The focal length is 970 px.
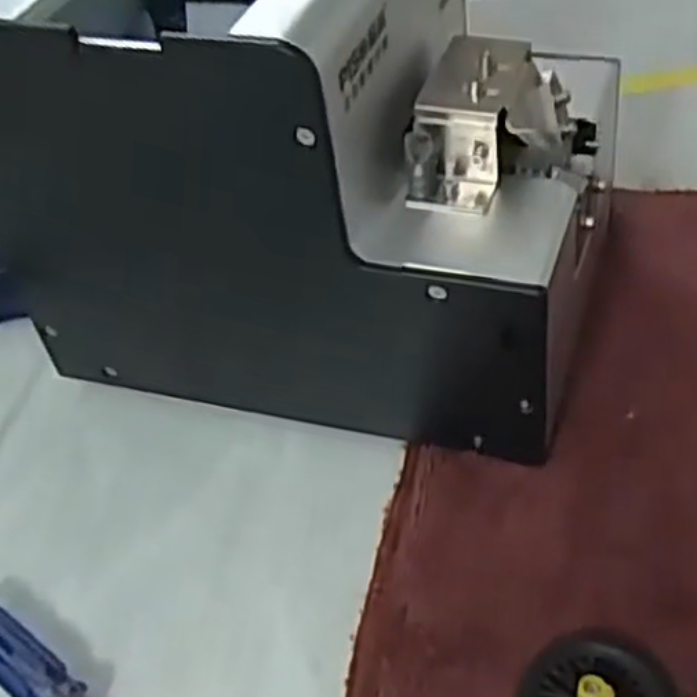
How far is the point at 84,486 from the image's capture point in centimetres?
33.6

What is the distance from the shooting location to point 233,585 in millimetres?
301

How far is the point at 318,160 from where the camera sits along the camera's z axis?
248 millimetres

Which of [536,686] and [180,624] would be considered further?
[180,624]

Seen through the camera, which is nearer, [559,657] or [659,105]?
[559,657]

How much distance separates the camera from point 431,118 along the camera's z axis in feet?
0.923

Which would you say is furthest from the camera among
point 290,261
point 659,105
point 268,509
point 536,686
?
point 659,105

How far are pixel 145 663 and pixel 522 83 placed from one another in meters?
0.206

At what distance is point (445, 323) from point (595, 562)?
81mm

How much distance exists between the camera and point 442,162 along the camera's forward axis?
0.289 metres

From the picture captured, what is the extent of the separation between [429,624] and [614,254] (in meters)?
0.170

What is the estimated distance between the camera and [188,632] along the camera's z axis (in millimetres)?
290

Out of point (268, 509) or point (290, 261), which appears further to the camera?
point (268, 509)

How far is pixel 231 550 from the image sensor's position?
0.312m

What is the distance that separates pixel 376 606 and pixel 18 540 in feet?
0.404

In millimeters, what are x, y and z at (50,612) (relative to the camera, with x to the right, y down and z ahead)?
(-90, 80, 300)

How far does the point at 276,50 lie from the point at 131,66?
42 millimetres

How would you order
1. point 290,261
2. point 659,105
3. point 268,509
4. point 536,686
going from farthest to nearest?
point 659,105, point 268,509, point 290,261, point 536,686

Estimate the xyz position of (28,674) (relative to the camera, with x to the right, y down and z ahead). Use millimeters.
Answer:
(-89, 91, 275)

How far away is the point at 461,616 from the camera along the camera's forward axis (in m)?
0.267

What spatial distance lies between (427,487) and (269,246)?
0.284 ft

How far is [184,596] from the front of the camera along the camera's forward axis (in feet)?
0.985

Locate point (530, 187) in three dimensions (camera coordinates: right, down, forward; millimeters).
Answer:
(55, -49, 288)
